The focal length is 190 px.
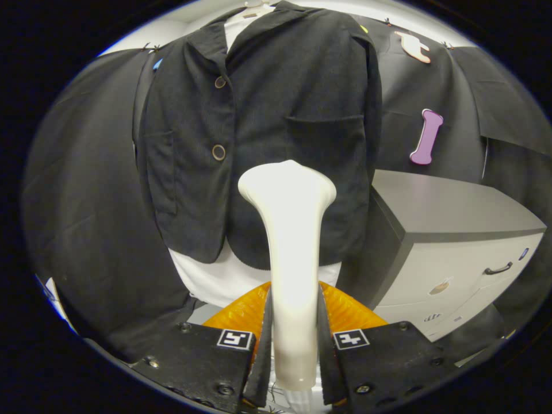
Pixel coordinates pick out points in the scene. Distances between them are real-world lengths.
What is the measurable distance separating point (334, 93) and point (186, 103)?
0.216 metres

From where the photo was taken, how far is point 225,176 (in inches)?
9.05

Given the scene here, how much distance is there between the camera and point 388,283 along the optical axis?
18.3 cm

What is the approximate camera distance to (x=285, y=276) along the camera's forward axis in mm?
113

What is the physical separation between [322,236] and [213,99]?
27.1 centimetres

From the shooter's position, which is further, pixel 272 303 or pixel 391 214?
pixel 391 214

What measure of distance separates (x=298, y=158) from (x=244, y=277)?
0.243m

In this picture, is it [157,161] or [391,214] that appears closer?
[391,214]

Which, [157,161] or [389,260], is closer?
[389,260]

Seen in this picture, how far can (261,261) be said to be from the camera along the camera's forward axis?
0.268m

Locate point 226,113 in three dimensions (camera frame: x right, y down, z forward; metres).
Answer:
(-0.070, -0.140, 0.209)

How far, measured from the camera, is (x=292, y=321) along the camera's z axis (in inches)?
3.53

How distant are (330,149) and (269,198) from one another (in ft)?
0.368

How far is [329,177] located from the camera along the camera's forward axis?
21.8cm

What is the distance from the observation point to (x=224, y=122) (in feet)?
0.696

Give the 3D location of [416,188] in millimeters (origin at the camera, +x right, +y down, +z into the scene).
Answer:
(255, -40, 267)

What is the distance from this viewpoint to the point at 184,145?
0.767 ft

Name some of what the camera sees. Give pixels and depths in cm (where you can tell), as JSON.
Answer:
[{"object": "cream garment steamer", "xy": [290, 241], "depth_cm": 12.4}, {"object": "dark button-front jacket", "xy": [292, 115], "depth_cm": 19.9}, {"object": "grey-topped cabinet", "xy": [460, 213]}, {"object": "white shirt", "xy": [223, 279], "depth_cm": 32.0}]
